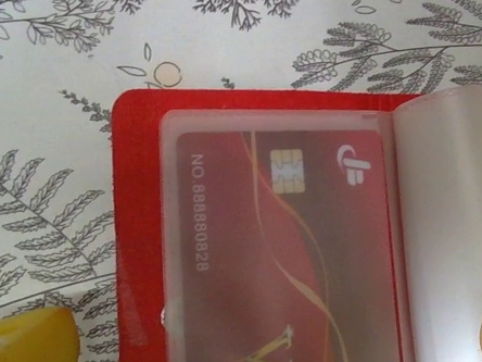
To aim the arm at the credit card near <290, 325>, jog it 0.1 in right and 0.2 in down.
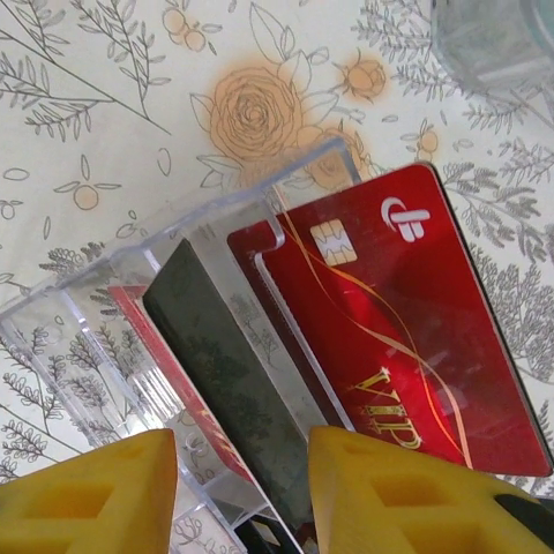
To aim the arm at the card near <371, 294>, jog it 1.1 in right and 1.1 in up.
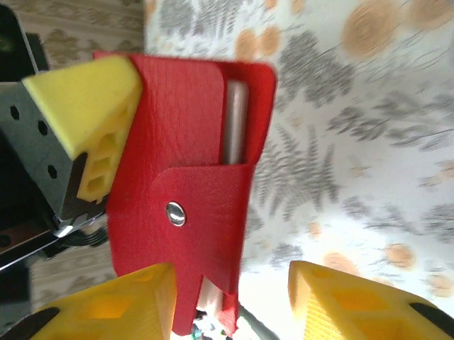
To aim the arm at the card holder near <171, 166>, jog it 0.9 in left and 1.1 in up.
